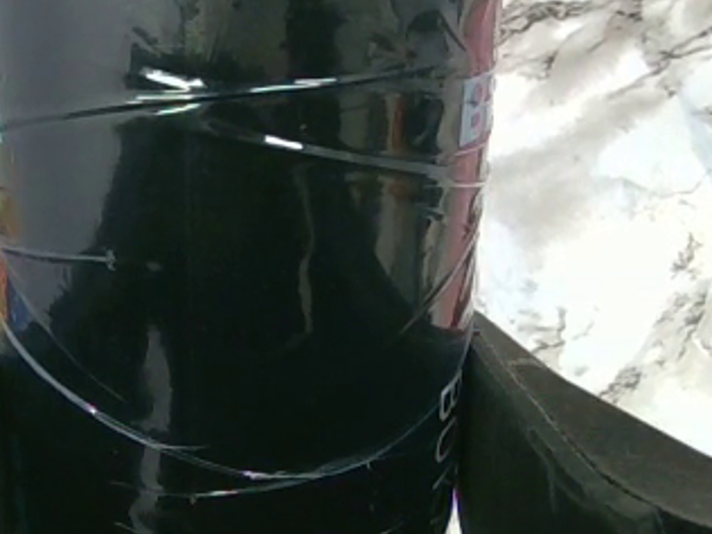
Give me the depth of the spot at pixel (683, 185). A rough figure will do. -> The camera is 32cm from the spot at pixel (683, 185).
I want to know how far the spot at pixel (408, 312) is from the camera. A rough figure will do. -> Looks like 11cm.
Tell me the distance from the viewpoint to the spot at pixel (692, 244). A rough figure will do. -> 31cm, roughly.
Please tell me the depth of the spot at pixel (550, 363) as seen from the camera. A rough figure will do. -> 31cm or so.
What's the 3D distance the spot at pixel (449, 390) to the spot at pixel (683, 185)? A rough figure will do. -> They're about 23cm apart.
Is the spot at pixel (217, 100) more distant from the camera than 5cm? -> yes
